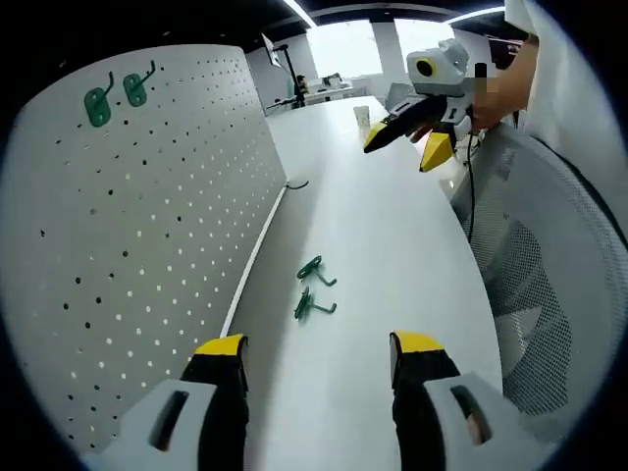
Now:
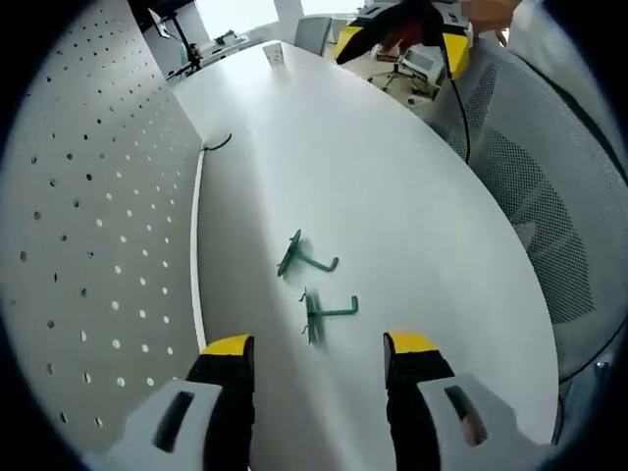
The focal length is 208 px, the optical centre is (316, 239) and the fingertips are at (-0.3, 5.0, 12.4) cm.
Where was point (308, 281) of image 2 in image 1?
[313, 286]
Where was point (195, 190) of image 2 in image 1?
[268, 218]
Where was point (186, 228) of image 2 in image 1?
[247, 250]
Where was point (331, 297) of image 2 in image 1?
[322, 299]
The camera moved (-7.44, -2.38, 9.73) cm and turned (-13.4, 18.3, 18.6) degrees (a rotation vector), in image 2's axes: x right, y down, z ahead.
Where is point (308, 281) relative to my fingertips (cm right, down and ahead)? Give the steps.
Same point in image 1: (313, 286)
Lens distortion: small
Without the rotation = (313, 286) rotated by (13.4, -18.3, -18.6) degrees = (254, 248)
Disparity in x = 254 - 308 = -54 px
Pixels from centre = 254 - 316 = -62 px
Depth = (focal length * move right - pixels from centre * move ahead) / disparity = (208 * (-7.44) - (-62) * 9.73) / (-54) = (-1547.52 - (-603.26)) / (-54) = -944.26 / (-54) = 17.5 cm
Right of the camera = (x - centre x) * depth / focal length = (308 - 316) * 17.5 / 208 = -0.7 cm
Down from the camera = (y - centre y) * depth / focal length = (281 - 239) * 17.5 / 208 = 3.5 cm
Offset = (right, down, depth) - fingertips = (-0.7, 3.5, 17.5) - (-0.3, 5.0, 12.4) = (-0.4, -1.5, 5.1) cm
Would closing now pinch that exact spot? no
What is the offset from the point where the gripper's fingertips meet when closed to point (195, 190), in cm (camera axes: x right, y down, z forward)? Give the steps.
Same point in image 1: (268, 218)
Lens distortion: too large to triangulate
Depth: about 25.1 cm
Right of the camera: about -17.0 cm
Down from the camera: about -6.9 cm
Offset = (right, down, depth) - fingertips = (-17.0, -6.9, 25.1) - (-0.3, 5.0, 12.4) = (-16.7, -11.9, 12.7) cm
Would closing now pinch that exact spot? no
